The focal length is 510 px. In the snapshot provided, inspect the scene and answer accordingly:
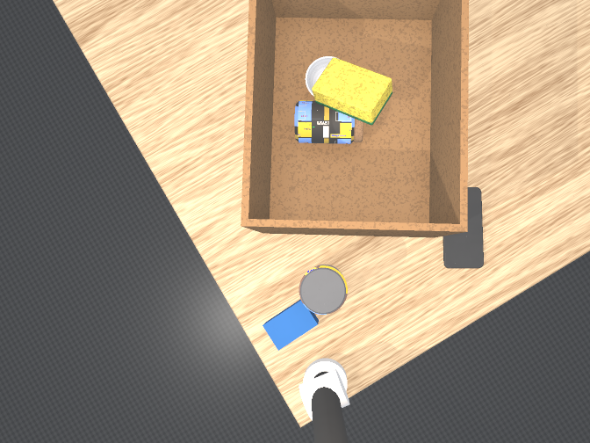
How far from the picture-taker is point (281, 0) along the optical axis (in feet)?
2.82

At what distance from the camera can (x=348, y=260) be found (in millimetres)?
887

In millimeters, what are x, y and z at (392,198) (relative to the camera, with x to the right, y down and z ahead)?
(171, -41, 885)

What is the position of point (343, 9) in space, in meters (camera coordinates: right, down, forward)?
(0.085, -0.367, 0.879)

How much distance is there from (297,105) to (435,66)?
9.72 inches

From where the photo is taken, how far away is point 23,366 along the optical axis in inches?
69.52

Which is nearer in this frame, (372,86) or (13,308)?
(372,86)

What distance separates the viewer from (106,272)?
1.77 meters

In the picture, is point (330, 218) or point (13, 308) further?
point (13, 308)

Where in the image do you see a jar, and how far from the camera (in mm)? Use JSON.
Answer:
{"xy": [325, 125], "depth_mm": 834}

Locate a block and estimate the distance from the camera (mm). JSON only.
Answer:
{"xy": [290, 324], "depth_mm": 832}

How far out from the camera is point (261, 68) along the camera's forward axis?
2.498ft

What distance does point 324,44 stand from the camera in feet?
3.00

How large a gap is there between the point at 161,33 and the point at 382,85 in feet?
1.40

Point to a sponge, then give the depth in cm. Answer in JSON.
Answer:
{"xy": [352, 90], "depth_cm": 79.4}

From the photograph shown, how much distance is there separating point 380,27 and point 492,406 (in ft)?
4.27

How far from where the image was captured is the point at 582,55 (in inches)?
34.62

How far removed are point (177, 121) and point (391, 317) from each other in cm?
51.3

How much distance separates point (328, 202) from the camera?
0.89m
